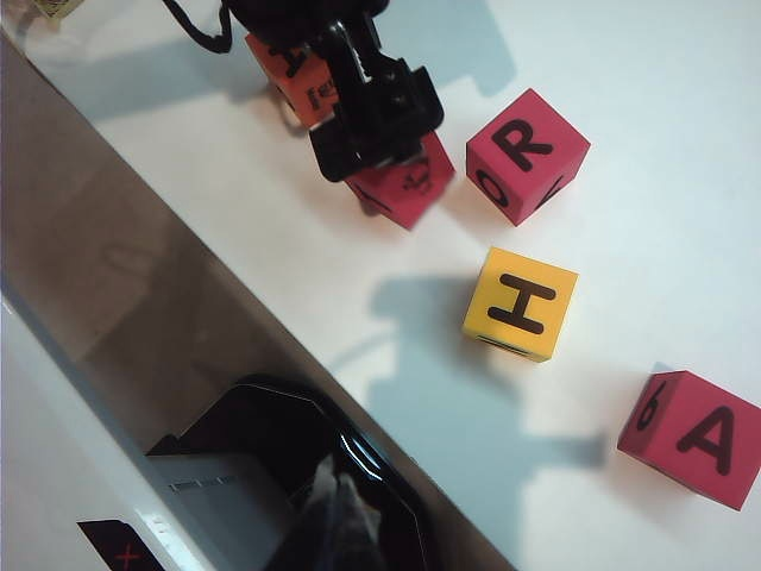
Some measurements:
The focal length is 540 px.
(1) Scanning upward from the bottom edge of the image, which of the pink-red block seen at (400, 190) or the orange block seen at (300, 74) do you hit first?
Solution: The pink-red block
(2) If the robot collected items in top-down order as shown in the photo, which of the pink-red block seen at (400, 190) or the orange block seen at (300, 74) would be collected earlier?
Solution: The orange block
